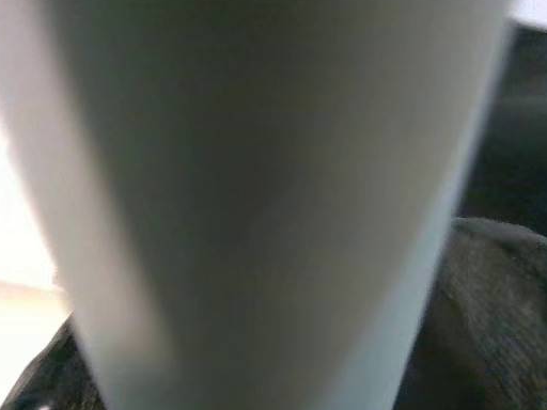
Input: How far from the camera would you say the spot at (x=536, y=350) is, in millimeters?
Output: about 62 mm
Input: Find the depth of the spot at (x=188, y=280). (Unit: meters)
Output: about 0.057 m
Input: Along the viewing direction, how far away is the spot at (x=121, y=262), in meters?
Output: about 0.062 m
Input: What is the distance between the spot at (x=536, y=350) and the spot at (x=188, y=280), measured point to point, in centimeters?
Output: about 5.1 cm
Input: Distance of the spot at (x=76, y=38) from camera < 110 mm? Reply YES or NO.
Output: YES
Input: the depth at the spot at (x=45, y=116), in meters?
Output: about 0.074 m
